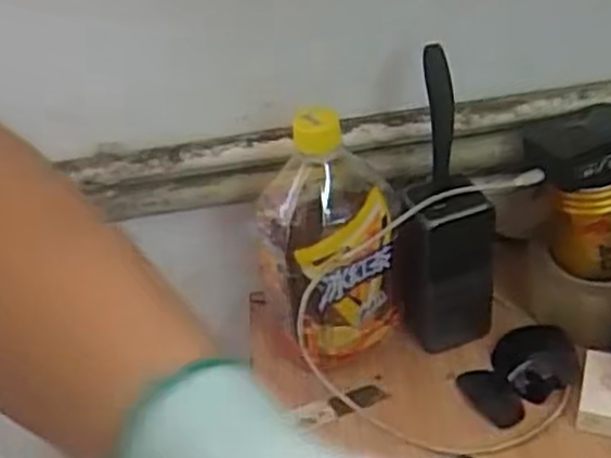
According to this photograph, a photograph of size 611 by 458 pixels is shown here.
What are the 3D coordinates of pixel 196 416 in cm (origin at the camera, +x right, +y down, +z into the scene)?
(-3.5, 6.1, 26.7)

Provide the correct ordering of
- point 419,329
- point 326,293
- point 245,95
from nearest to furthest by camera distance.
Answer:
point 326,293 < point 419,329 < point 245,95

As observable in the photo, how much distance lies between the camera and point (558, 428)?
0.556m

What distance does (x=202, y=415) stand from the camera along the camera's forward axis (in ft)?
0.879

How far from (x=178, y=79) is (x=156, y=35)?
73 mm

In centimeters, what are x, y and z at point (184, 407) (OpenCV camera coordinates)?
(-3.9, 5.9, 26.8)

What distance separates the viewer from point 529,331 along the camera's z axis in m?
0.618

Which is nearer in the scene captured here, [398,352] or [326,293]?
[326,293]

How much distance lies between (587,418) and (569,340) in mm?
75

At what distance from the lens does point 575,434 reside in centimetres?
54.8

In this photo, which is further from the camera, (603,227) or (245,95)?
(245,95)

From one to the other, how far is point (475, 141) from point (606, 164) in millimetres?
106

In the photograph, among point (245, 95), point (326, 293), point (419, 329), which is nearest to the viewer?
point (326, 293)

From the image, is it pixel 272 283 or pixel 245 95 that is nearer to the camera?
pixel 272 283

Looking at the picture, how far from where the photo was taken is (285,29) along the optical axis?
1.998 feet

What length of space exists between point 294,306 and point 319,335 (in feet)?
0.110

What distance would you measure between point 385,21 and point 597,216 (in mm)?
210

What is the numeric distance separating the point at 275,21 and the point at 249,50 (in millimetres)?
54

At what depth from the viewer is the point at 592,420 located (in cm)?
54.7

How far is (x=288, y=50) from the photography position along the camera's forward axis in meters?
0.642

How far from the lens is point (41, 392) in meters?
0.328

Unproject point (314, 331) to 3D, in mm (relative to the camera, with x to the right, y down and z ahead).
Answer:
(7, 72, 572)

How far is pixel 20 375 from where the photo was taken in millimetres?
327
